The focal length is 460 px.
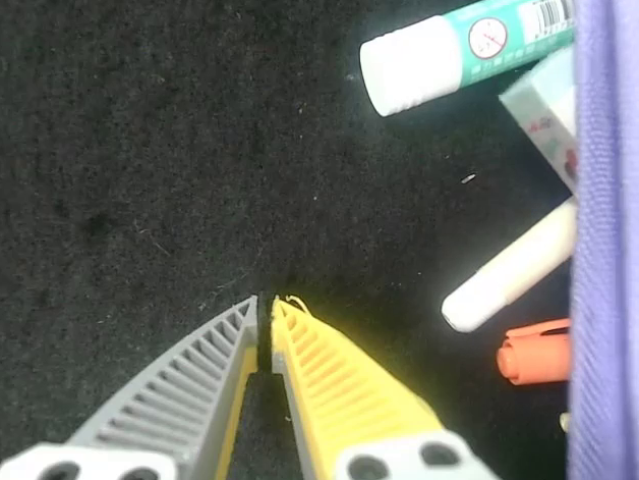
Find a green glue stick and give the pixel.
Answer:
(463,47)

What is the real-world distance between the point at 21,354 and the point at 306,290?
98 millimetres

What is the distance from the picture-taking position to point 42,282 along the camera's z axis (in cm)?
15.6

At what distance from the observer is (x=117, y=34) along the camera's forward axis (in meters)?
0.165

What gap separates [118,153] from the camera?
0.522 feet

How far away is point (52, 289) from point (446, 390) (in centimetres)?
13.4

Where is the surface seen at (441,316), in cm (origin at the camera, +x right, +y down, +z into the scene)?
(3.9, 2.4, 14.8)

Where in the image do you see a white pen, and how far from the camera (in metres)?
[513, 267], 0.139 metres

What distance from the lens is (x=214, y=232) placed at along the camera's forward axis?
0.154 meters

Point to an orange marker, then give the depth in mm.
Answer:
[534, 353], 137 mm

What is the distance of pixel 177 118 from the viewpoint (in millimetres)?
159

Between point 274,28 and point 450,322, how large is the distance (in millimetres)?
116

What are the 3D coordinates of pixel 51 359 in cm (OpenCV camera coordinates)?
(-9.0, 4.0, 15.4)

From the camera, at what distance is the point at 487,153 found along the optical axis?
0.501ft

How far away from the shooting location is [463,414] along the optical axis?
0.471 ft

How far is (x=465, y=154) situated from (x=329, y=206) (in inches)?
1.90

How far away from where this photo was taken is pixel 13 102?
0.541 feet
